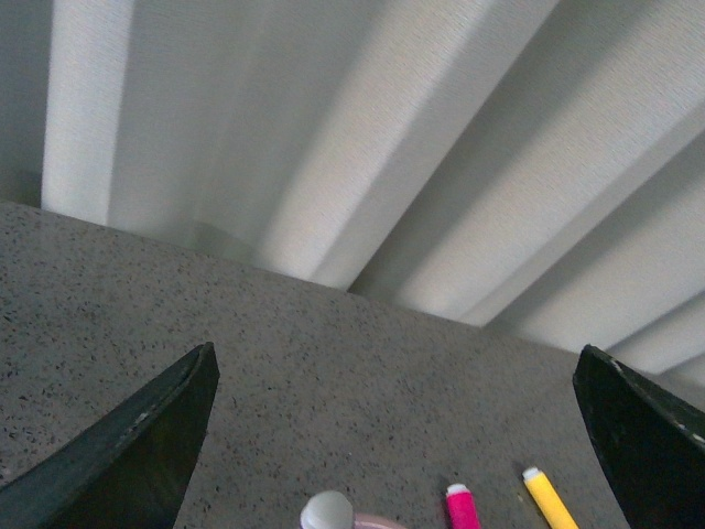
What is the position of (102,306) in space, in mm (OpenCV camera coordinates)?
(-148, 22, 259)

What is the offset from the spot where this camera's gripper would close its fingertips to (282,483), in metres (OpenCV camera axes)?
(-0.047, 0.094, 0.136)

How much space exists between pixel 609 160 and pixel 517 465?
0.763 ft

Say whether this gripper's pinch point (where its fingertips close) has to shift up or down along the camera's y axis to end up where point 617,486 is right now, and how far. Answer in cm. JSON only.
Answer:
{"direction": "down", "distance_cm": 2.1}

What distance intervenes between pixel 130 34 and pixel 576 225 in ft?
1.05

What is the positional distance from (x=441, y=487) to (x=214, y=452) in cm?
15.1

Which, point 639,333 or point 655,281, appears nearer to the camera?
point 655,281

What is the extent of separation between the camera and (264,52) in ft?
0.89

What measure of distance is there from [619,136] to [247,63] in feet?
0.79

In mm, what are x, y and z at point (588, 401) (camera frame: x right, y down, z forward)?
(51, 28, 94)

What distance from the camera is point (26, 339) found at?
0.23m

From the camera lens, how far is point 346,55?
10.65 inches

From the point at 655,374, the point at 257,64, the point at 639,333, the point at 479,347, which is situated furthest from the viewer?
the point at 655,374

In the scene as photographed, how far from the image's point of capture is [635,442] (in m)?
0.08

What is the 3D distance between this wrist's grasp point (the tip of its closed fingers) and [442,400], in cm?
26.4

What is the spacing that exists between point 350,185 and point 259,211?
96mm

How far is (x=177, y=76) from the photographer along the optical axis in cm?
23.9

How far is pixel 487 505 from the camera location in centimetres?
29.6

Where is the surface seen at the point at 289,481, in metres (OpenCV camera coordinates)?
(-0.035, 0.116, 0.241)

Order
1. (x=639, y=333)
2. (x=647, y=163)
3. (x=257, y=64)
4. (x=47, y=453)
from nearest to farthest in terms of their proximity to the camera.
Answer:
(x=47, y=453)
(x=257, y=64)
(x=647, y=163)
(x=639, y=333)

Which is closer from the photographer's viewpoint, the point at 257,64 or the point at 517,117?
the point at 257,64

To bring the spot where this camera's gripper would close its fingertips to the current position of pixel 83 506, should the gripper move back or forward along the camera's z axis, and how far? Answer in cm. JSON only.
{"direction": "back", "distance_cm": 4.4}

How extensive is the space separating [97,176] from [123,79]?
0.07m

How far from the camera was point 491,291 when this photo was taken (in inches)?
15.56

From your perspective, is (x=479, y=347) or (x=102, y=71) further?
(x=479, y=347)

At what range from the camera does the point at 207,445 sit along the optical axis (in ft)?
0.76

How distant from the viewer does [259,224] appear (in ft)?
1.20
